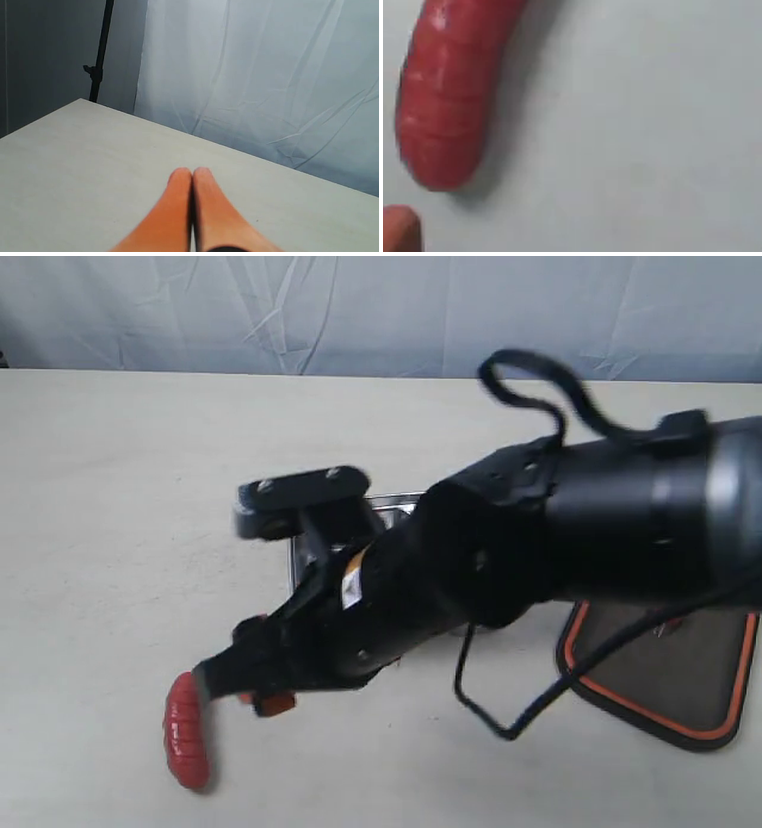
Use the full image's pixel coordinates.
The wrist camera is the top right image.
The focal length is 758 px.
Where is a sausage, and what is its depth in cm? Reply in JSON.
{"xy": [470, 43], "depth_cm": 22.9}
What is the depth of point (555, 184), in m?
0.24
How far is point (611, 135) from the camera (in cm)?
23.5
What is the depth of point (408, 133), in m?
0.23
